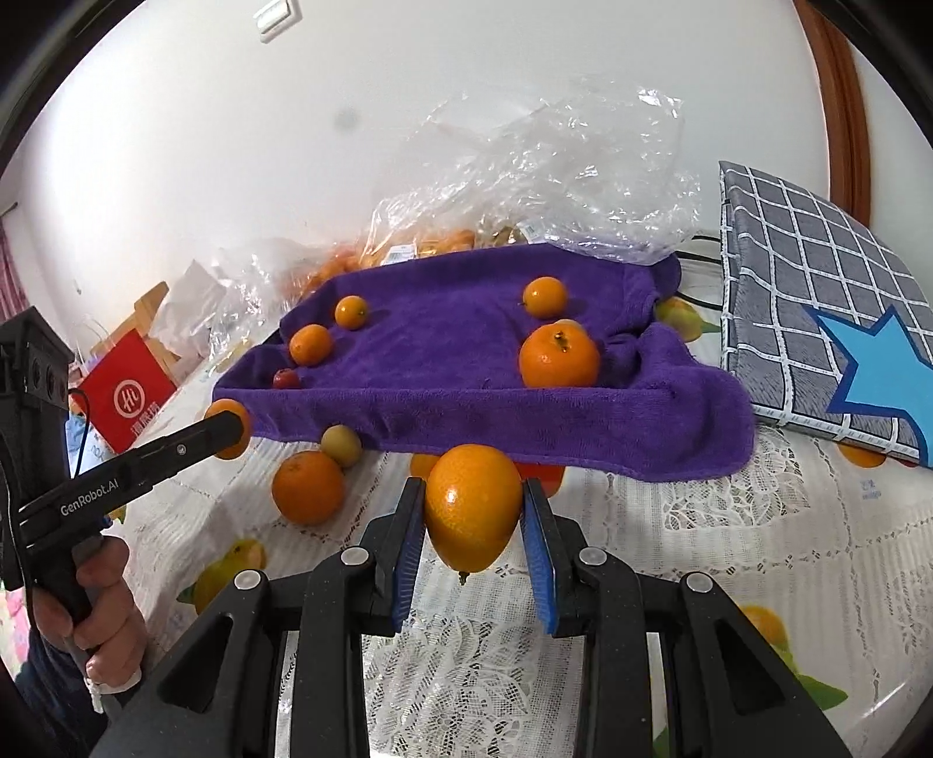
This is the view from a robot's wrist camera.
<question>How long would a straight line from the yellow fruit at (474, 485) to the purple towel at (429, 377) be?
1. 15 cm
2. 9 cm</question>
<answer>1</answer>
<question>need width of the yellow fruit at (474, 485)
1. 7 cm
2. 2 cm
3. 4 cm</question>
<answer>3</answer>
<question>depth from camera for the yellow fruit at (474, 485)
1. 11 cm
2. 17 cm</question>
<answer>1</answer>
<question>Estimate how far from the lens the purple towel is.
1. 17 cm
2. 12 cm
3. 24 cm</question>
<answer>3</answer>
